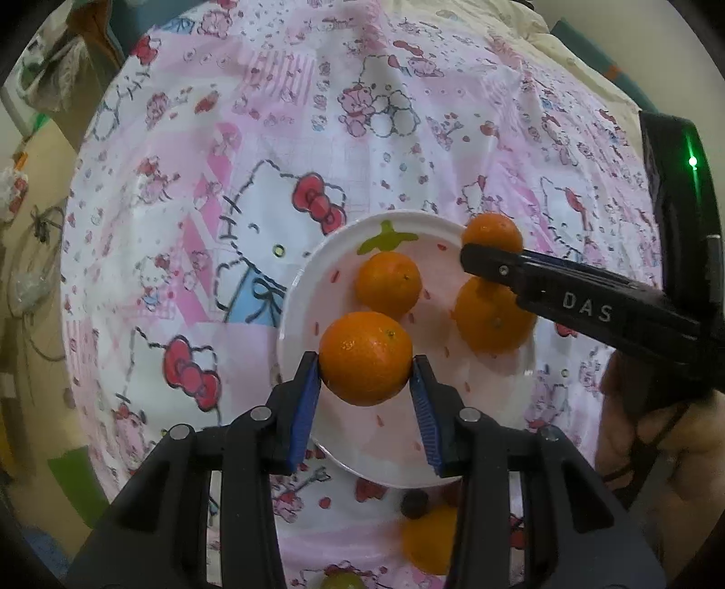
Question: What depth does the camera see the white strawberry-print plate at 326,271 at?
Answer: around 18.5 cm

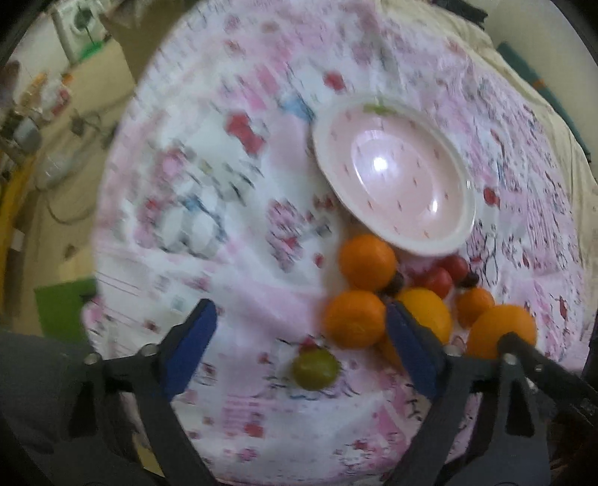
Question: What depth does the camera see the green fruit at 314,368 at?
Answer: around 13.0 cm

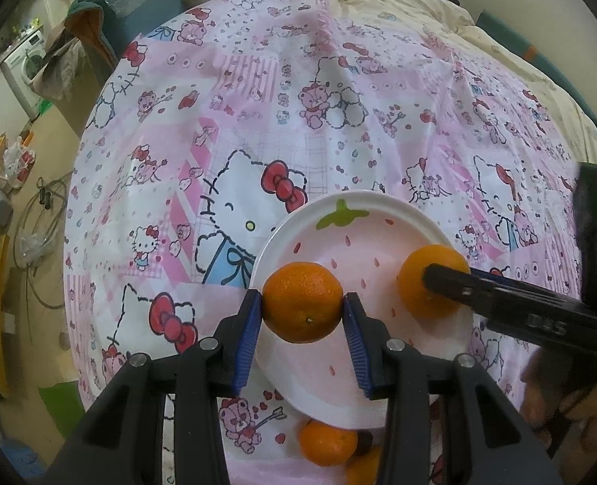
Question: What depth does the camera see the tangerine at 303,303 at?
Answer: around 11.1 cm

